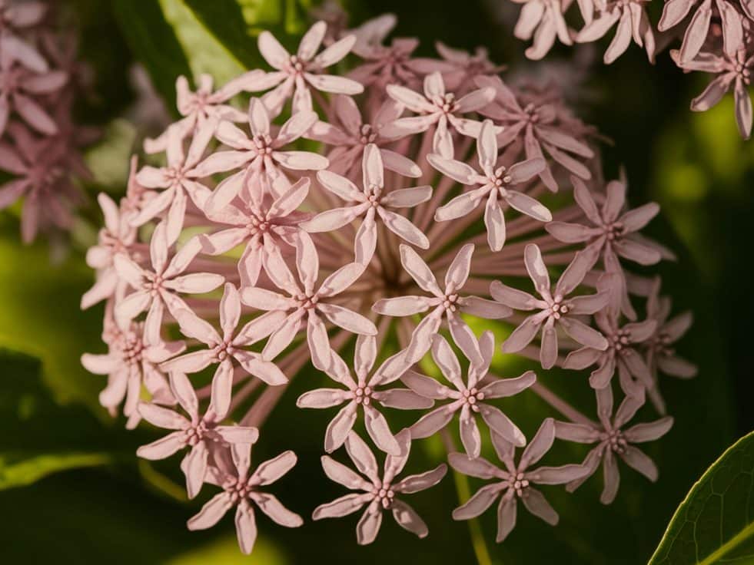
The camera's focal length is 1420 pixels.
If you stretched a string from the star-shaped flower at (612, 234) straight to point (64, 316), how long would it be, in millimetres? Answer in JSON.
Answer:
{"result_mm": 87}
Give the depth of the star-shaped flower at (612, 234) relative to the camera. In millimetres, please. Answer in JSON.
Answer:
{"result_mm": 159}
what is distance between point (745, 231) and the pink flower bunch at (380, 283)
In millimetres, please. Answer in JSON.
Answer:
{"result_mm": 58}
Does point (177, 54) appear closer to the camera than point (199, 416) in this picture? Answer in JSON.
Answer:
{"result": false}
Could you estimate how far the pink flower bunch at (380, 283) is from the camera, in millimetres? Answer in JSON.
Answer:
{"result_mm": 172}
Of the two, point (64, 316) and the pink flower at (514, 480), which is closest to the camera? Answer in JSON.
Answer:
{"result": "pink flower at (514, 480)"}
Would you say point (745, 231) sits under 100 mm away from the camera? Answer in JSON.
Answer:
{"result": false}
